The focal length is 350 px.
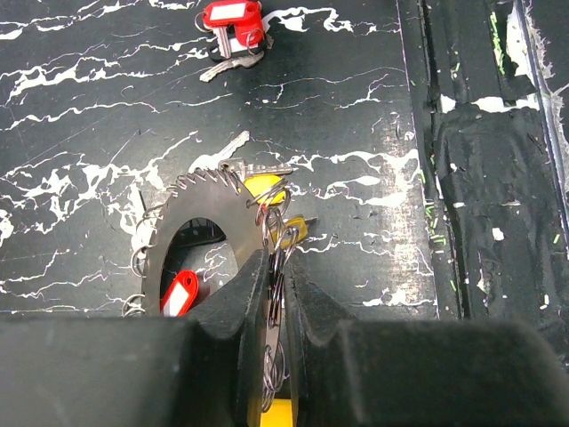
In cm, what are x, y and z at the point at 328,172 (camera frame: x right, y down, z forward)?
(3.5, -3.0, 24.1)

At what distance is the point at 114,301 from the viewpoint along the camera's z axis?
245 mm

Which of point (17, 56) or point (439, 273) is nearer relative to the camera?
point (439, 273)

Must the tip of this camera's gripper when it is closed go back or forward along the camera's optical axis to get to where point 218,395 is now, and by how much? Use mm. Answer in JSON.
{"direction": "back", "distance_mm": 95}

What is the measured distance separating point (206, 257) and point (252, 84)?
0.134 meters

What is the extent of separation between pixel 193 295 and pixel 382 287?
4.81 inches

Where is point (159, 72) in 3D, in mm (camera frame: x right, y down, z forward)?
(-96, -116, 280)

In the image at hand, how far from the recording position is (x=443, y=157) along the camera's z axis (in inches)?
9.29

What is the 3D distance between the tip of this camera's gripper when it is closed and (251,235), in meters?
0.023

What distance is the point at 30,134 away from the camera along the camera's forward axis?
287 millimetres

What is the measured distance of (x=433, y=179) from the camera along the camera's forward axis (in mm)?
234

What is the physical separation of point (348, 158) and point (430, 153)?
0.056m

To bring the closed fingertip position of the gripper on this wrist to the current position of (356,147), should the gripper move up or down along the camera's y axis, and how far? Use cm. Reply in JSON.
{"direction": "up", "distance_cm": 6.6}

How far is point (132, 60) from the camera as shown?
0.942 ft

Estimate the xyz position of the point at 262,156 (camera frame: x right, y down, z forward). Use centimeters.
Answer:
(-1.1, -4.3, 25.1)

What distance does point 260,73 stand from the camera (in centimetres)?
26.6

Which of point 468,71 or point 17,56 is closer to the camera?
point 468,71

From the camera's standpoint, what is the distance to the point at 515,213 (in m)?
0.220

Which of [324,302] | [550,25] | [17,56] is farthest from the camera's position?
[17,56]

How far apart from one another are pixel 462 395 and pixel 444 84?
263 mm

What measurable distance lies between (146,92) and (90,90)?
5.1 centimetres

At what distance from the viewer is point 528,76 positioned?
234 mm

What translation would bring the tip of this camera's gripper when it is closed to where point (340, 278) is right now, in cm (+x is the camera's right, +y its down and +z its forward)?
(4.2, 2.2, 7.6)

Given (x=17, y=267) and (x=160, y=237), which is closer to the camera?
(x=160, y=237)

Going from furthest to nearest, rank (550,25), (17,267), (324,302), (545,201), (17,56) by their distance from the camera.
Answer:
(17,56)
(17,267)
(550,25)
(545,201)
(324,302)

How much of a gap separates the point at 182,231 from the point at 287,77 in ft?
0.452

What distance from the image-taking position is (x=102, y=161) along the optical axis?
271 mm
